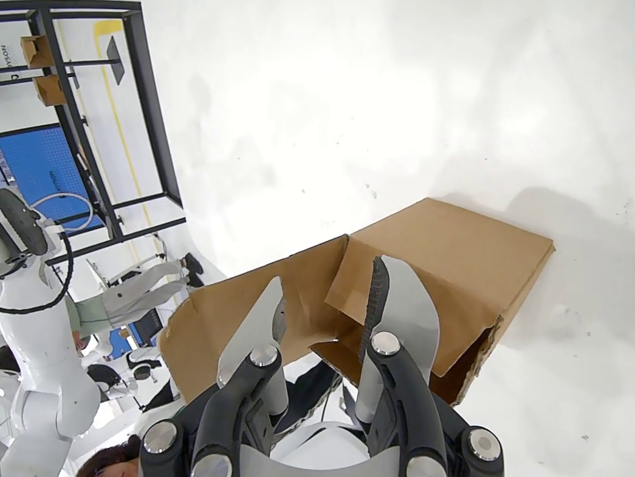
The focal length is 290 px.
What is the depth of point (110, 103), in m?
2.72
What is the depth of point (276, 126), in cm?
28.0
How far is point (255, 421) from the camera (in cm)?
7.7
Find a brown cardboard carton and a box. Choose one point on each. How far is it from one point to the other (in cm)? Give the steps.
Brown cardboard carton: pixel (48, 89), depth ≈ 83.0 cm
Box: pixel (37, 55), depth ≈ 80.7 cm
Gap in the image plane ≈ 10.6 cm
Depth gap = 83.0 − 80.7 = 2.3 cm
Total distance = √(gap in the image plane² + depth gap²) = √(10.6² + 2.3²) = 10.8 cm
